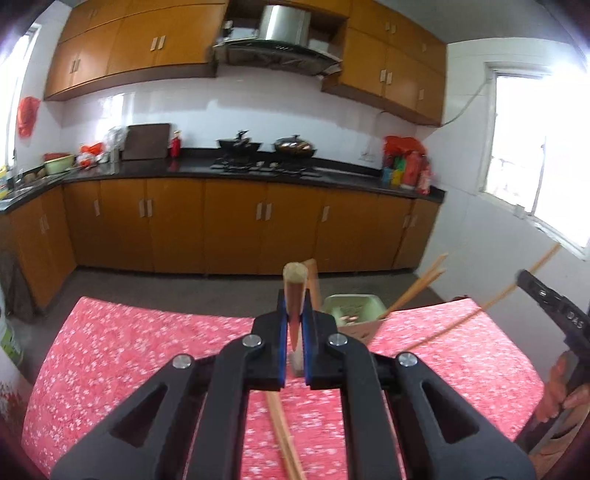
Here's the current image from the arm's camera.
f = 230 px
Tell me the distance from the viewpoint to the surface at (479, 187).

That's 1.36 meters.

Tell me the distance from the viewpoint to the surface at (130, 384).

That's 0.25 meters.

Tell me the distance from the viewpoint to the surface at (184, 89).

That's 1.37 meters.

